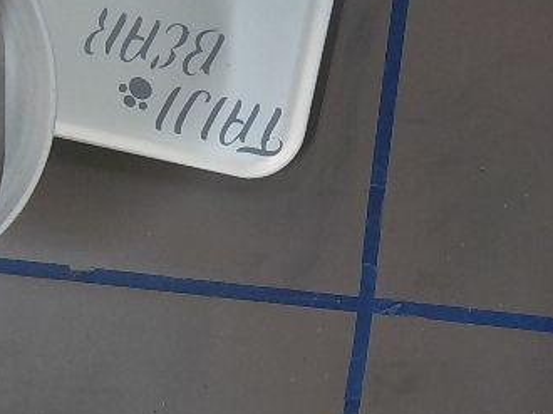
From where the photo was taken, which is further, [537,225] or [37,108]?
[537,225]

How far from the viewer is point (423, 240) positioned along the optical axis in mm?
495

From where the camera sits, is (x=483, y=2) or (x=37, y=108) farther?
(x=483, y=2)

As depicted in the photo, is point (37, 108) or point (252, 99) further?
point (252, 99)

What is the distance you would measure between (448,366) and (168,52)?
0.874 feet

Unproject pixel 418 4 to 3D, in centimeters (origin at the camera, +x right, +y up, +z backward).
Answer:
(8.8, 12.6, -49.2)

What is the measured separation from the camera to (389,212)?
49.5cm

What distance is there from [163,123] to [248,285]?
0.116m

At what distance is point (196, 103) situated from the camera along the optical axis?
49.3 centimetres

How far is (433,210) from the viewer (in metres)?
0.494

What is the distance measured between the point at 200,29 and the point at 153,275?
6.18 inches

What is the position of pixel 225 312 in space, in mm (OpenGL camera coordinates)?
(-33, -68, -497)

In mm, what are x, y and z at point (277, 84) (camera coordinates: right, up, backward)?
(1, 76, -492)

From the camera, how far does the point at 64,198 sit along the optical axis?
49.6 cm

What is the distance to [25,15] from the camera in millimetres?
347

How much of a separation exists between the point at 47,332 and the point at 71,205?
8.2cm

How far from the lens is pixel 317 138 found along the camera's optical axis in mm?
495

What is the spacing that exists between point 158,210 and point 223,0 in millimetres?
136

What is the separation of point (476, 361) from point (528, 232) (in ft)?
0.293

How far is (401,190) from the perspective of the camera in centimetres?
49.4

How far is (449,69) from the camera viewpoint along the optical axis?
49.2 cm
